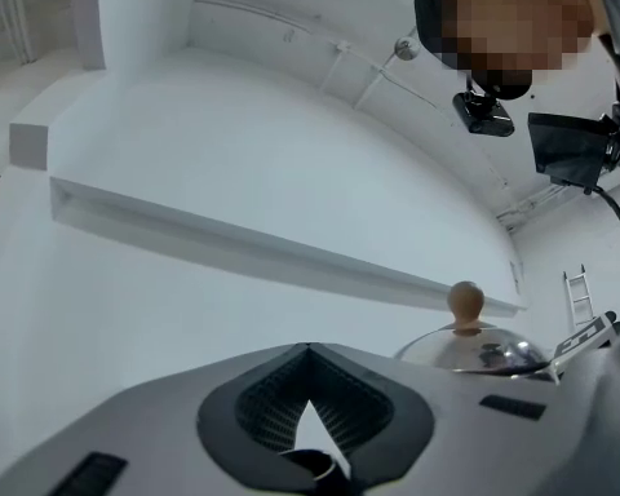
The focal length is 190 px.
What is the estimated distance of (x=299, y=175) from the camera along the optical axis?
975 mm

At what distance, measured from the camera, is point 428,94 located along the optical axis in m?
1.454

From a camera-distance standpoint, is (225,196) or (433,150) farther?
(433,150)

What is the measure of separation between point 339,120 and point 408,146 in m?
0.916

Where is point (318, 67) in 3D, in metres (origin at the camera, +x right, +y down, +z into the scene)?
(0.076, -1.559, 1.333)

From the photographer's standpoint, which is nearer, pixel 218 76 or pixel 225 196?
pixel 225 196

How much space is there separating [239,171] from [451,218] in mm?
1853

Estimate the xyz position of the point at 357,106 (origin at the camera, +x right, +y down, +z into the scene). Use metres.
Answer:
(0.443, -1.327, 1.572)

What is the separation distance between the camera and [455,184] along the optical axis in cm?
208.2

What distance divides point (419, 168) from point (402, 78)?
2.861ft

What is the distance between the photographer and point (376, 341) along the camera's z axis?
994 millimetres

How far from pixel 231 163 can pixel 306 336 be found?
87.6cm

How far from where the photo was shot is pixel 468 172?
6.918 feet

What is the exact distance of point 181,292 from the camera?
0.699m

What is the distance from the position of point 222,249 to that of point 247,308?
281 millimetres

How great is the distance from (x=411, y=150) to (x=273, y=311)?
201.8 cm

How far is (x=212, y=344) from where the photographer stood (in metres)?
0.683

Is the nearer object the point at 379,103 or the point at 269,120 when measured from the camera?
the point at 269,120

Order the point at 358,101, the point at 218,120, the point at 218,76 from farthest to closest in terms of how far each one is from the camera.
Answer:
the point at 358,101, the point at 218,76, the point at 218,120

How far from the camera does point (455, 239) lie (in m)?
1.517

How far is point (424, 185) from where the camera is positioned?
5.238 ft

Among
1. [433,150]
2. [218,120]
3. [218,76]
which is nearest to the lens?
[218,120]

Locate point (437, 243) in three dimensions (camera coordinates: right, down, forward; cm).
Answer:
(96.9, -3.6, 133.8)
